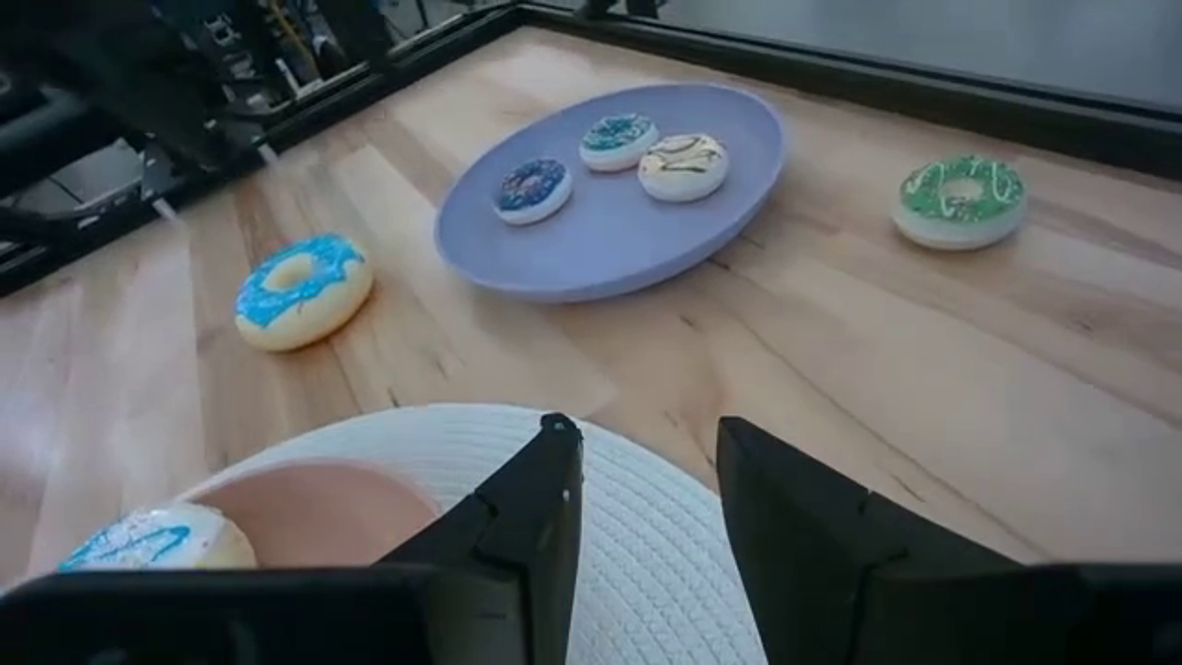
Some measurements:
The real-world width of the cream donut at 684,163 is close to 47 millimeters.
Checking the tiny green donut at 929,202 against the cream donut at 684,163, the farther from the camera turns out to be the cream donut.
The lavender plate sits 322 millimeters from the camera.
